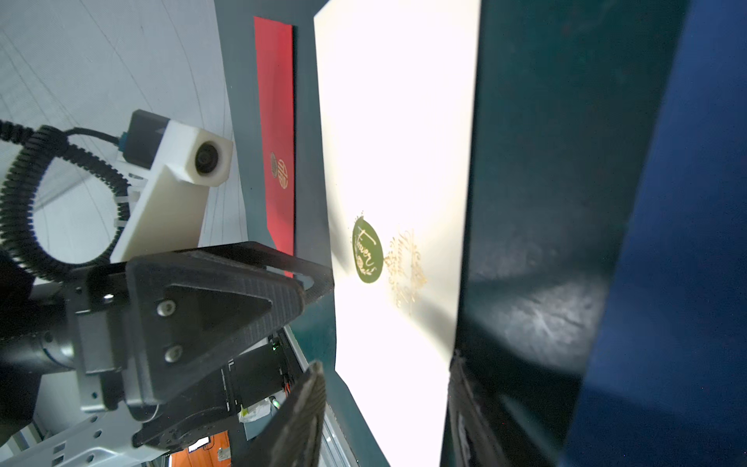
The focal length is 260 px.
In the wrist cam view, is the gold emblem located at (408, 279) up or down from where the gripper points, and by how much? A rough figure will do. up: 2 centimetres
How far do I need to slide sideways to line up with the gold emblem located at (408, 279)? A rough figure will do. right: 1 centimetre
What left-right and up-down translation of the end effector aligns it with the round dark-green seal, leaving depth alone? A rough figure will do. left: 1 centimetre, then up: 2 centimetres
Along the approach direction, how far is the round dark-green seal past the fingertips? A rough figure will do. ~6 centimetres
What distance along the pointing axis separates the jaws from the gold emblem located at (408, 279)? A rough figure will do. ~3 centimetres
